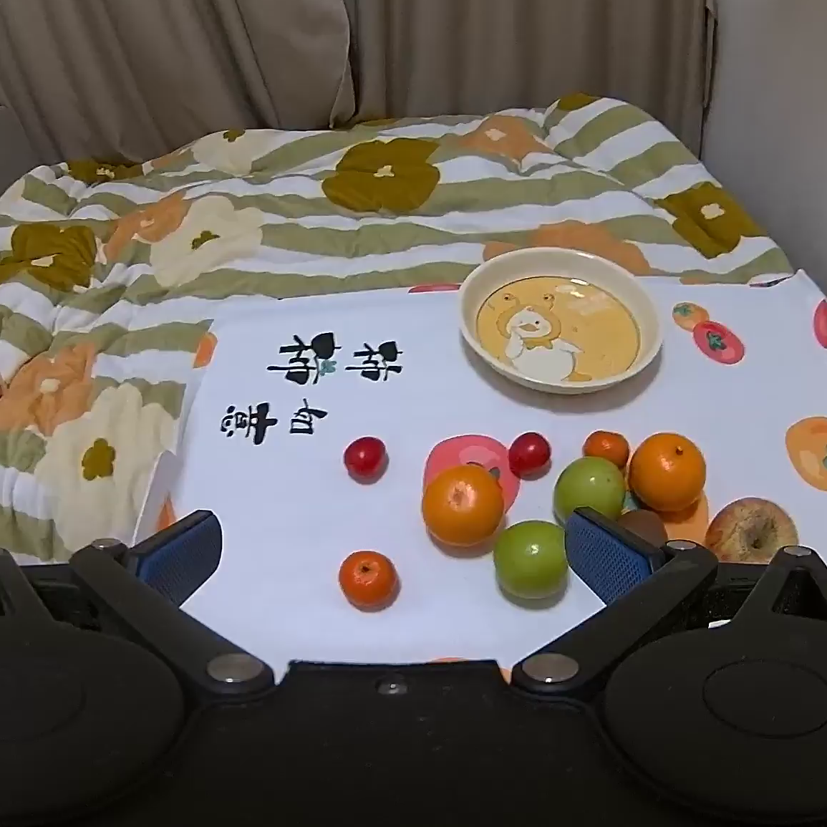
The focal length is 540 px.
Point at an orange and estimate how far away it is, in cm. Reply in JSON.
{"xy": [462, 505], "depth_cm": 35.1}
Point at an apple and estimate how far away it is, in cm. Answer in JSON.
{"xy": [529, 553], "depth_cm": 31.8}
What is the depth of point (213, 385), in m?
0.507
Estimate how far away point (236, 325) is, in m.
0.566
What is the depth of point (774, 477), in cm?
36.8
